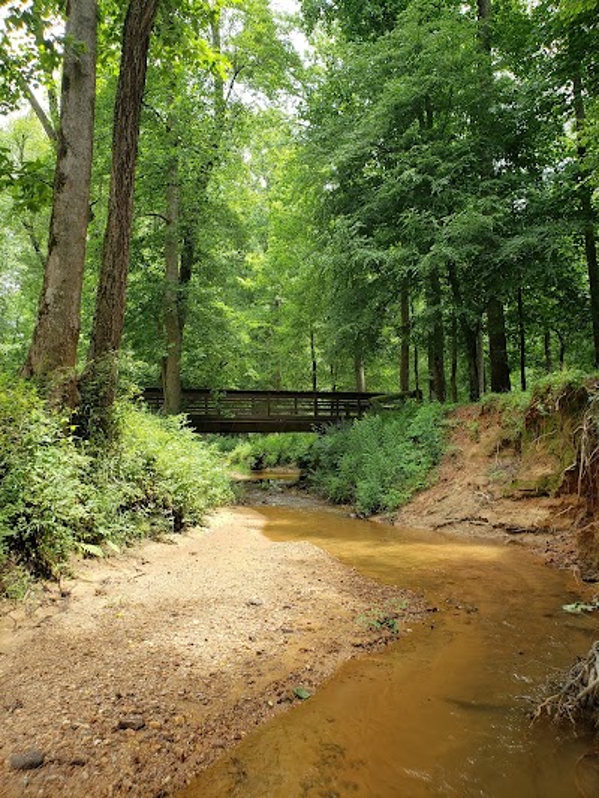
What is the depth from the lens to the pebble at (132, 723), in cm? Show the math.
Opposite edges: (117, 723), (145, 723)
True size across the line of sight ~ 15.0 cm
Apparent size = 145 - 117 = 28 px
Focal length ~ 500 px
Depth = focal length * true size / apparent size = 500 * 15.0 / 28 = 267.9 cm
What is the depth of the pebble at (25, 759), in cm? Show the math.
Opposite edges: (9, 764), (45, 756)
True size across the line of sight ~ 17.0 cm
Apparent size = sqrt((45 - 9)**2 + (764 - 756)**2) = 37 px
Depth = focal length * true size / apparent size = 500 * 17.0 / 37 = 229.7 cm
